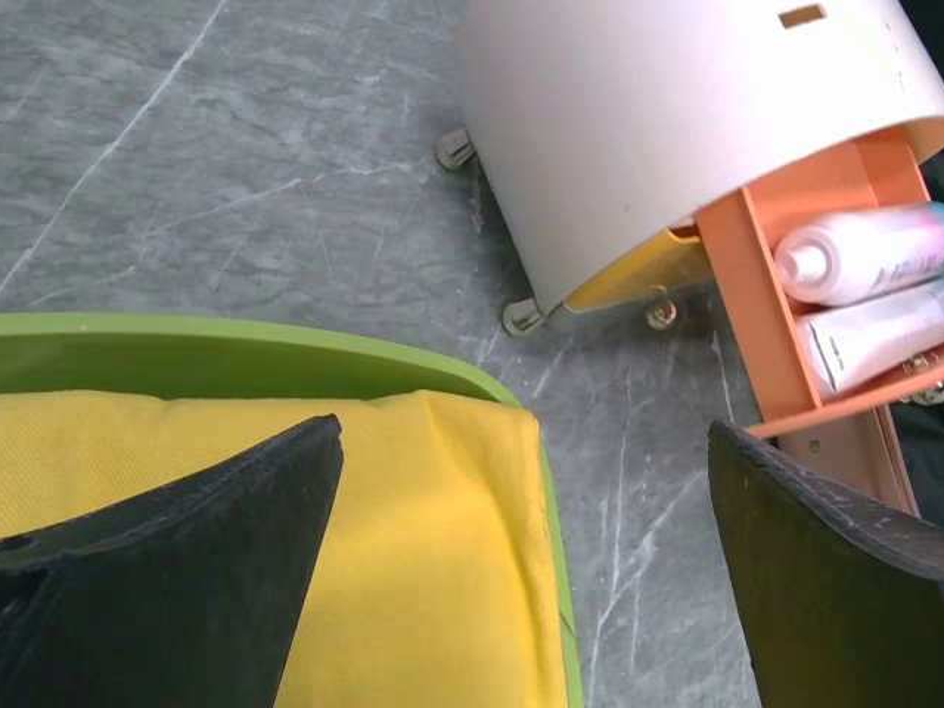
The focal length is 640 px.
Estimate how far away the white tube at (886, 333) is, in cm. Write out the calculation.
Physical size ≈ 3.1 cm
Opposite edges: (877, 299), (895, 364)
Size in the image = √((895 - 877)² + (364 - 299)²) = 67 px
Depth = focal length · physical size / size in the image = 640 · 3.1 / 67 = 29.6 cm
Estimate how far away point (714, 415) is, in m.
0.518
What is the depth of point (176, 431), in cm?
22.5
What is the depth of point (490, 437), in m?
0.292
